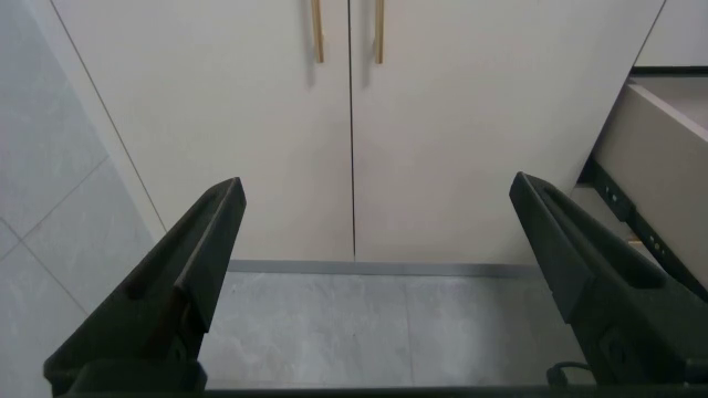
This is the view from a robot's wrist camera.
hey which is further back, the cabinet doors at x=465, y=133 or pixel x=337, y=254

pixel x=337, y=254

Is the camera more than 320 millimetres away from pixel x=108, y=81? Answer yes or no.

Yes

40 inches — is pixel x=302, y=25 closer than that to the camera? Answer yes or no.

Yes

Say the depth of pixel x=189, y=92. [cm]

57.1 centimetres, roughly.

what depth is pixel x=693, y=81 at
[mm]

I'd say 531 millimetres.

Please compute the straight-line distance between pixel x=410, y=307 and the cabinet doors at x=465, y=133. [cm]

46.6 centimetres

